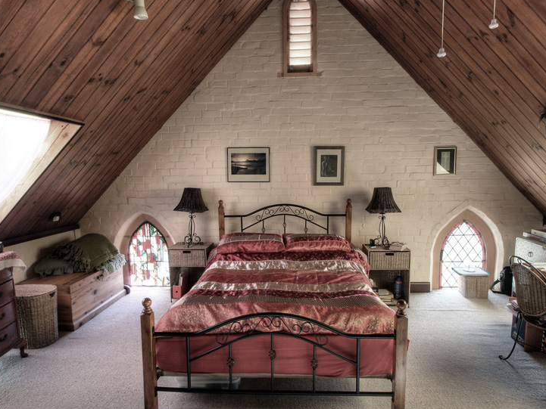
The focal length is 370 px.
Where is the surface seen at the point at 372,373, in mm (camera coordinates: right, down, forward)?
(690, 1171, 2447)

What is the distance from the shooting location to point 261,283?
3.27 metres

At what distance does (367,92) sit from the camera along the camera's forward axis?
493cm

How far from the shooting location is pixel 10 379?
10.1 ft

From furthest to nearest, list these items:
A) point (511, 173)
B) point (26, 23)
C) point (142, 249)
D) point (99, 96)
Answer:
point (142, 249) > point (511, 173) > point (99, 96) > point (26, 23)

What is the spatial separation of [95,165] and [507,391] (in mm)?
4666

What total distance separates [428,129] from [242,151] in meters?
2.52

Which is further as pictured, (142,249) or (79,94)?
(142,249)

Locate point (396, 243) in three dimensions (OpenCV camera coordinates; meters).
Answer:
(1.66, 0.52, 4.83)

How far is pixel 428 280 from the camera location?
5.10 metres

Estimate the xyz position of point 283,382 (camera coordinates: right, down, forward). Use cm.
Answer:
(9, 147, 293)

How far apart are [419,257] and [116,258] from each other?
13.6 ft

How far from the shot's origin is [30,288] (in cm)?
373

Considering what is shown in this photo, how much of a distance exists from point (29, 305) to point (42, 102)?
1.94 m

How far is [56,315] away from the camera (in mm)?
3768

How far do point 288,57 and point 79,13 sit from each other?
2.99m

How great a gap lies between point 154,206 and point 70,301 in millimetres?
1704

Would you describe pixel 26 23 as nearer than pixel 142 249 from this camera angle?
Yes

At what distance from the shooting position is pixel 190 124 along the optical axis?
16.8 feet

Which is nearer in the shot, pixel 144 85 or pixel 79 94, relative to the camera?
pixel 79 94

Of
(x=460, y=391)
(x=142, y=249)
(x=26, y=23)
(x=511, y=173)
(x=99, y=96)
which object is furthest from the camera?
(x=142, y=249)

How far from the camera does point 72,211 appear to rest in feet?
16.1

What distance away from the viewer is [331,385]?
114 inches
